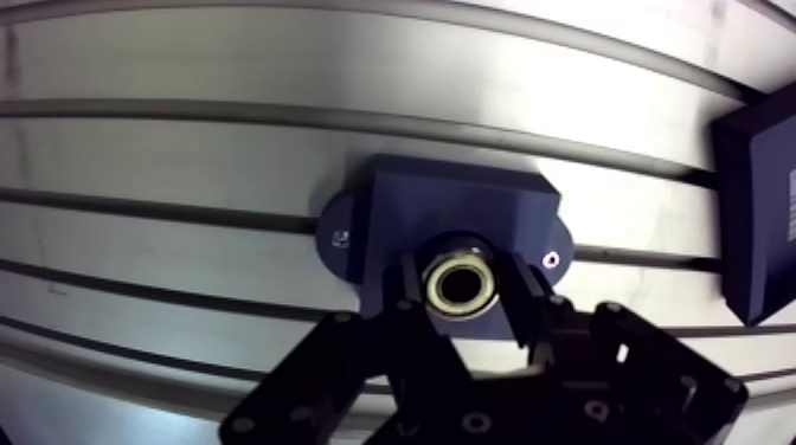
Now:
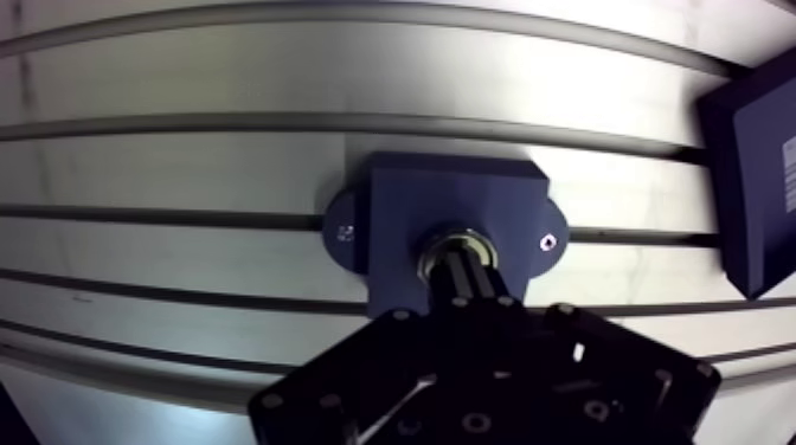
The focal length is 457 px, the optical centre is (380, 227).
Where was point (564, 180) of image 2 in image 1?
[572, 196]
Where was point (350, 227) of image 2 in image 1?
[345, 233]
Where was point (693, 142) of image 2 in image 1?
[704, 165]
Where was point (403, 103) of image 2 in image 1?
[411, 104]
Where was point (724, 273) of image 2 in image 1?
[723, 299]
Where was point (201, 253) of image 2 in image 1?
[185, 251]
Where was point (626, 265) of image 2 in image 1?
[627, 286]
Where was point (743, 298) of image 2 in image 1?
[741, 324]
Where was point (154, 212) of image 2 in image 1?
[137, 204]
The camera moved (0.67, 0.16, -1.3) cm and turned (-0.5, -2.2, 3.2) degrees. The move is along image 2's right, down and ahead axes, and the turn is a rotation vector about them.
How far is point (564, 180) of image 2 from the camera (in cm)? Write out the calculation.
Same point in image 1: (572, 196)
Lens distortion: too large to triangulate
Depth by eye ≈ 20.8 cm
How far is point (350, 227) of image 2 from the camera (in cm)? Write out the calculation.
Same point in image 1: (345, 233)
Lens distortion: small
Corrected for the turn = (345, 233) rotated by (0.5, 2.2, -3.2) degrees = (363, 230)
Parallax in x = 363 - 350 = 13 px
Pixels from centre = 363 - 380 = -17 px
Depth = (focal length · move right - pixels from centre · move ahead) / parallax = (457 · 0.67 - (-17) · (-1.3)) / 13 = (306.19 - 22.1) / 13 = 284.09 / 13 = 21.9 cm
